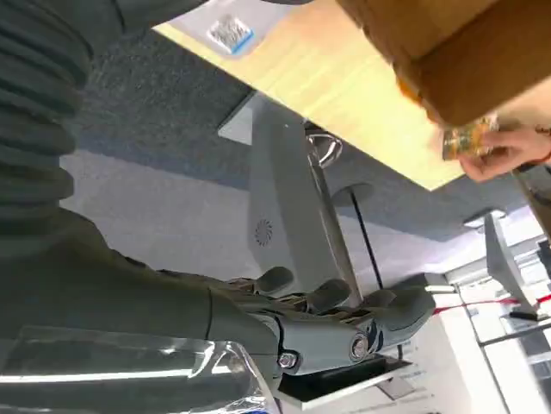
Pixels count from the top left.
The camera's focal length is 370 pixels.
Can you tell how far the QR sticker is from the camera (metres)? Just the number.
0.253
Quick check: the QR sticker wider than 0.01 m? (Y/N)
Y
